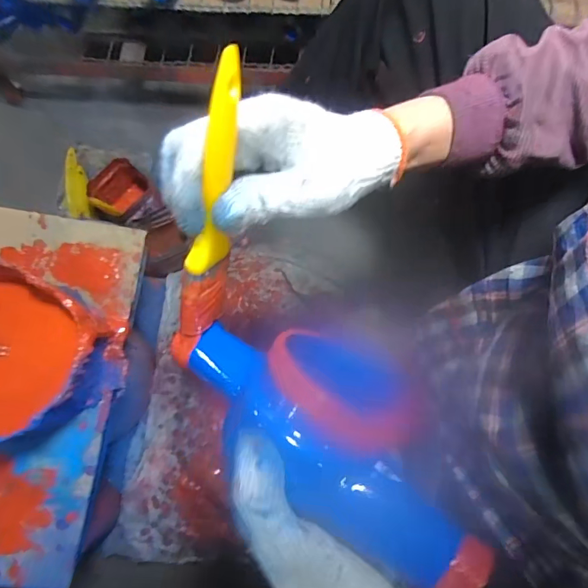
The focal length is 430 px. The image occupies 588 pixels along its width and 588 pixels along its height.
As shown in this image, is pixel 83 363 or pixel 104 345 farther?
pixel 104 345

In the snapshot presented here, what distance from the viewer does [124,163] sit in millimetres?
688

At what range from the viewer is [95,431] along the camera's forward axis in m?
0.457

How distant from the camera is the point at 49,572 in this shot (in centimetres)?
42.0

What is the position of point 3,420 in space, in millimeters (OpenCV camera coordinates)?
(-268, 117, 399)

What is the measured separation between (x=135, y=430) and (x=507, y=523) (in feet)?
1.730

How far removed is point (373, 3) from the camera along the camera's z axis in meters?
0.379

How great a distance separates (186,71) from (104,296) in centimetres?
42.4

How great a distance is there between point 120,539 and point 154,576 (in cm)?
9.3

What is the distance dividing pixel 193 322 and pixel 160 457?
1.524 feet

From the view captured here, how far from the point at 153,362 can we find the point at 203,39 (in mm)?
541

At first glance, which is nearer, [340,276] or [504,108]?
[504,108]

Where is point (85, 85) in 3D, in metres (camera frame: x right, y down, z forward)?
(-0.389, -0.389, 0.806)

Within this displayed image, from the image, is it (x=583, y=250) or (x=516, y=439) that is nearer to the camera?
(x=583, y=250)

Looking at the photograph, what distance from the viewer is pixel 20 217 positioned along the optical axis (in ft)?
1.593

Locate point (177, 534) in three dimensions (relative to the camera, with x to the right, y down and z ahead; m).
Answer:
(-0.173, 0.355, 0.639)

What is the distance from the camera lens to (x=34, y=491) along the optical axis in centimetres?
43.6

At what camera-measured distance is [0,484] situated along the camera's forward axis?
43.6cm

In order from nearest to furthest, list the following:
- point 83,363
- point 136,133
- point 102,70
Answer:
point 83,363 → point 102,70 → point 136,133

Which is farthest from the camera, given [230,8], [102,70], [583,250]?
[102,70]

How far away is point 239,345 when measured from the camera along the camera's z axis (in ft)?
0.988

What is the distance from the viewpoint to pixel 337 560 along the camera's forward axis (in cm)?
22.3

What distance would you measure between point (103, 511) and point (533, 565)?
1.829 feet
